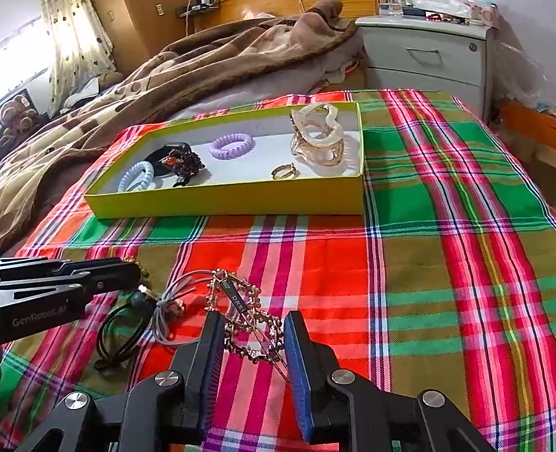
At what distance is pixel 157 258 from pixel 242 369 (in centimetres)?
11.6

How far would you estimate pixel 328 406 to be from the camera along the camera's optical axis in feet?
0.22

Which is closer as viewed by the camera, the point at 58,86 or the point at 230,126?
the point at 230,126

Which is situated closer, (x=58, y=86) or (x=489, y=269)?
(x=489, y=269)

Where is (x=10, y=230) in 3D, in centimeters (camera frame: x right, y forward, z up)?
(-53.9, 43.0, 0.3)

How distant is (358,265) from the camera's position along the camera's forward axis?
0.595ft

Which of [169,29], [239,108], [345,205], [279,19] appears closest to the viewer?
[345,205]

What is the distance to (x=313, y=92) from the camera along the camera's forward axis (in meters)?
0.78

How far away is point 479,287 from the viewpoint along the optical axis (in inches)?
5.87

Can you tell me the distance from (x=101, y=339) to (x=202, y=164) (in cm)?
19.4

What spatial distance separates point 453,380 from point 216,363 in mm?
115

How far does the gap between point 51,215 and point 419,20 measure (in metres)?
0.99

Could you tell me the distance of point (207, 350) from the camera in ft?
0.29

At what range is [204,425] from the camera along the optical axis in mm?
62

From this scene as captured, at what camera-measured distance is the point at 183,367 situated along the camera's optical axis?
3.17 inches

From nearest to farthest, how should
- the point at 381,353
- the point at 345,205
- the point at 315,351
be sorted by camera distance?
the point at 315,351 < the point at 381,353 < the point at 345,205

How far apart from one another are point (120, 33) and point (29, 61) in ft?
2.93

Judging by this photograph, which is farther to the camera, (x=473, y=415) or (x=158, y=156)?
(x=158, y=156)

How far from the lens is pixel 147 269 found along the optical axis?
0.21m

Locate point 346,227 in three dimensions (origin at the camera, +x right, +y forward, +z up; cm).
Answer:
(4.8, 20.8, -0.1)

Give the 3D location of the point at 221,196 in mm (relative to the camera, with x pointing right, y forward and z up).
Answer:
(-43, 229, 23)

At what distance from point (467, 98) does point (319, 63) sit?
434 mm

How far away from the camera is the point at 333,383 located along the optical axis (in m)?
0.07
